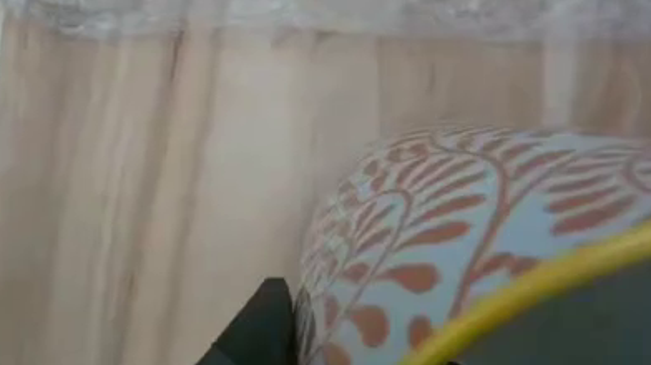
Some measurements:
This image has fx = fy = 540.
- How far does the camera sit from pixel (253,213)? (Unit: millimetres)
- 168 millimetres
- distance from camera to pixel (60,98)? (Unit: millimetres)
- 166 millimetres
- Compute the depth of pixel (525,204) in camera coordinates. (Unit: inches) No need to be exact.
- 3 inches
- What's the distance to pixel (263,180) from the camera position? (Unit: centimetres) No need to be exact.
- 17 centimetres
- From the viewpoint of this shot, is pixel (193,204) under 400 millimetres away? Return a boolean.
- True
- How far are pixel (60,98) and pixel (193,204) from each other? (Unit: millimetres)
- 56 millimetres
